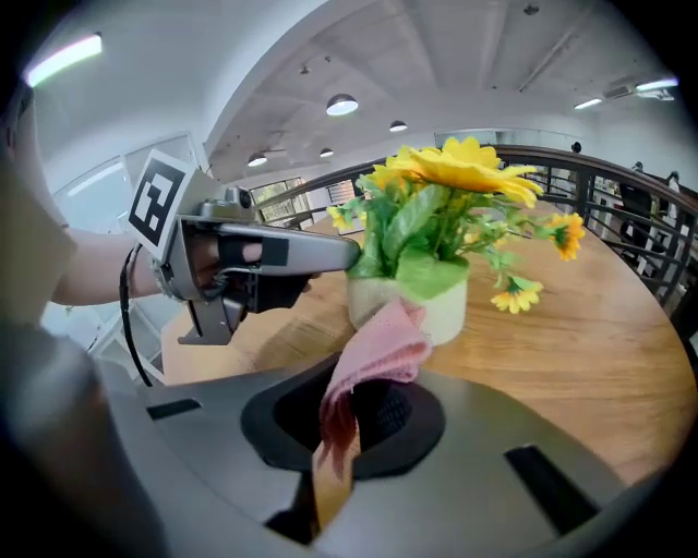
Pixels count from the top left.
3D dist pixel (385, 169) to pixel (252, 387) (mm) = 154
lens-to-white pot at (450, 311) distance (mm) = 129
Distance (pixel (273, 275), the white pot at (450, 311)) (mm) = 147
camera depth of pixel (273, 275) (mm) = 113
pixel (263, 327) distance from lens (mm) = 226
sensor-to-pixel (329, 269) distance (mm) = 125
3D distance between pixel (329, 269) and pixel (376, 208) (mm) = 61
